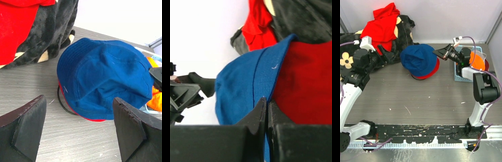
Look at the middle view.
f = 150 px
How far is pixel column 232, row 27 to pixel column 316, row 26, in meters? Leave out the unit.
0.550
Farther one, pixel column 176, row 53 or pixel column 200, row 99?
pixel column 176, row 53
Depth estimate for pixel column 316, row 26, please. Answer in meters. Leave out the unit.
0.304
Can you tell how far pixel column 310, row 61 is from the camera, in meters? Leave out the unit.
0.174
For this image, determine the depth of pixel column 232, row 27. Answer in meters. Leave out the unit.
0.774
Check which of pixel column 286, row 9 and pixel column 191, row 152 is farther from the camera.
pixel column 286, row 9
